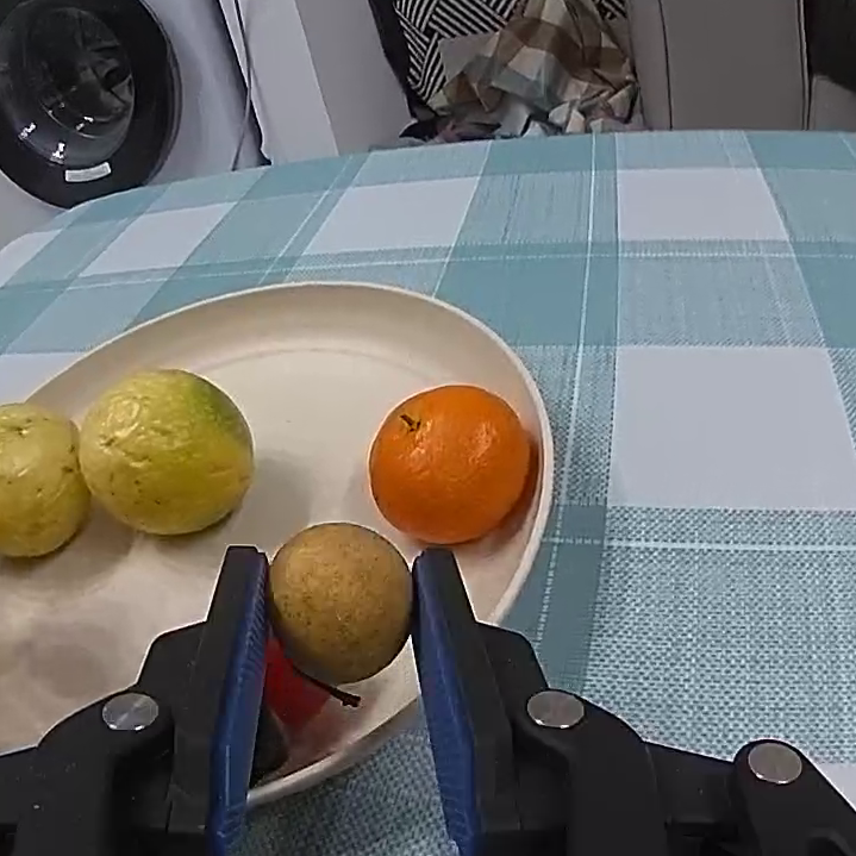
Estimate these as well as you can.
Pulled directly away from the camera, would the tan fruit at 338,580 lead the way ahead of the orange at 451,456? no
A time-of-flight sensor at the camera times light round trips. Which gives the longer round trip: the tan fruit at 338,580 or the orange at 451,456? the orange
